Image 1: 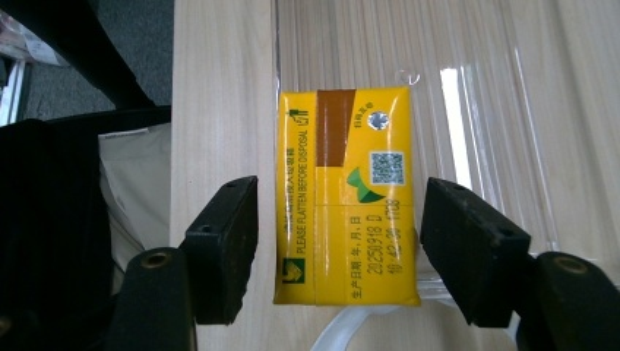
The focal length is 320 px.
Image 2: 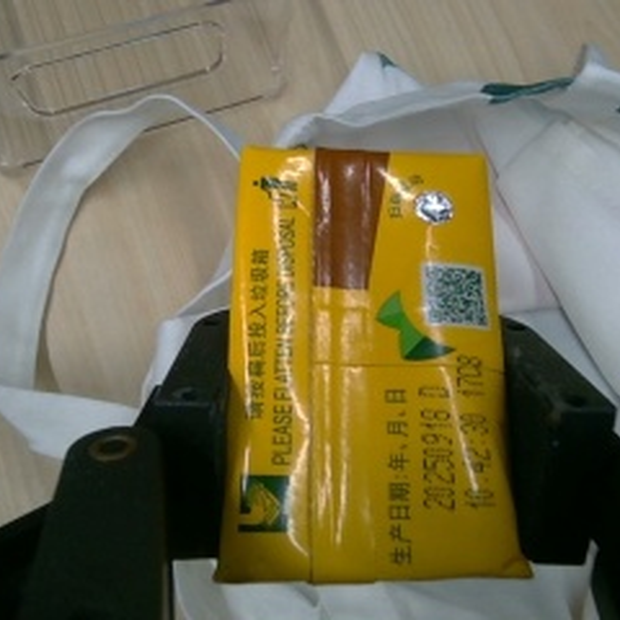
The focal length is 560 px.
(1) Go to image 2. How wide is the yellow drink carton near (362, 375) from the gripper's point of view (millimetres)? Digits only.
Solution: 40
